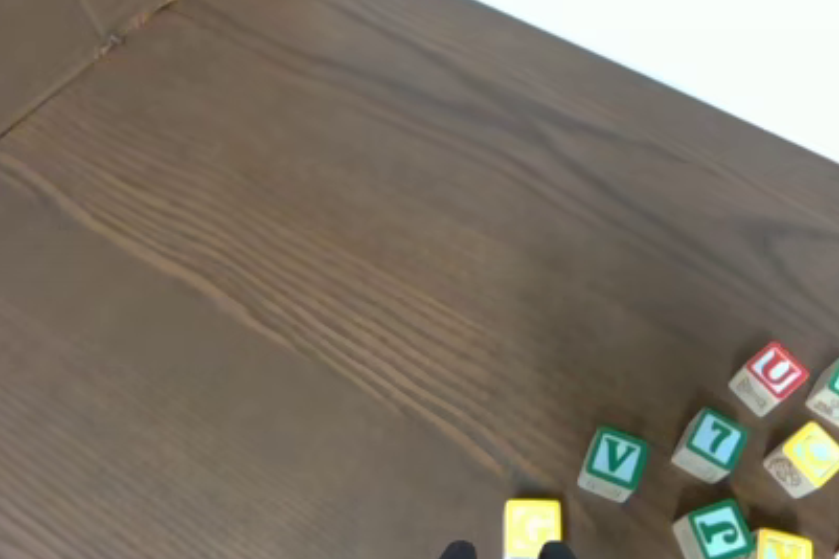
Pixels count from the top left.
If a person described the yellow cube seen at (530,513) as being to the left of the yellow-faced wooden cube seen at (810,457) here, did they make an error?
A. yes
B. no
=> B. no
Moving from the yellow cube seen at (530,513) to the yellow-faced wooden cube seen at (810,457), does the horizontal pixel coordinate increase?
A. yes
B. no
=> A. yes
